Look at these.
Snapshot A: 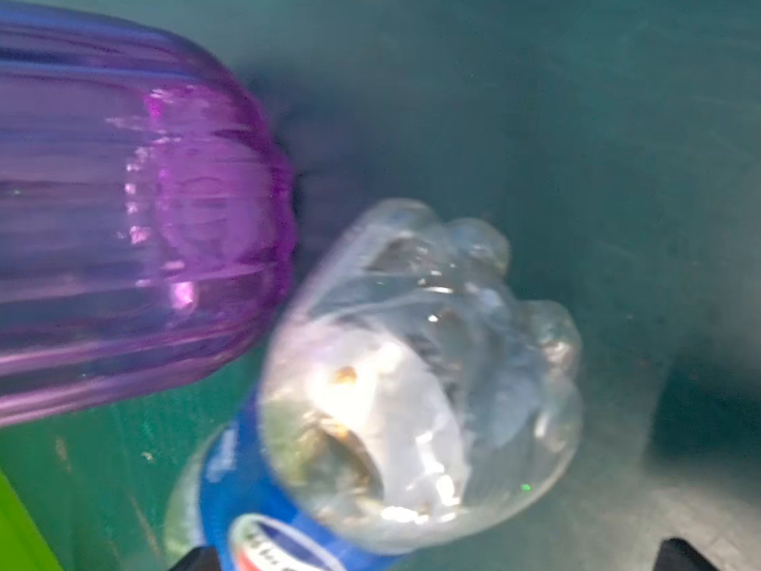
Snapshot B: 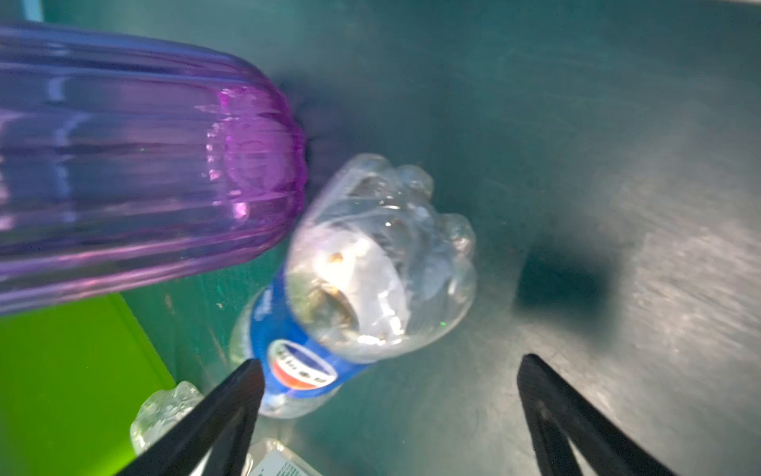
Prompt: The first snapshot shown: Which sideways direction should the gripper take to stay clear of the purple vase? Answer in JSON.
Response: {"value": "right"}

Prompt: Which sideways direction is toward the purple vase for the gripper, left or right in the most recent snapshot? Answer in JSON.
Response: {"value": "left"}

